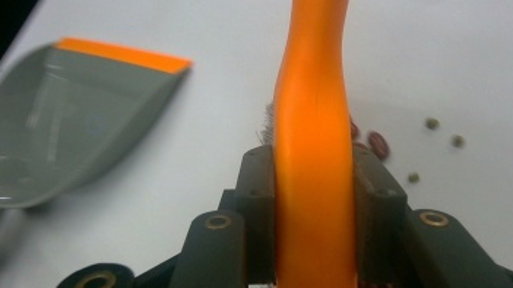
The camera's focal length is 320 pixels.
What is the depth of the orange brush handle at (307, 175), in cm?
8.4
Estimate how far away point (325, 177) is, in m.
0.08
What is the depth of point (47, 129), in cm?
27.3
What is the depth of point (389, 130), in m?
0.17
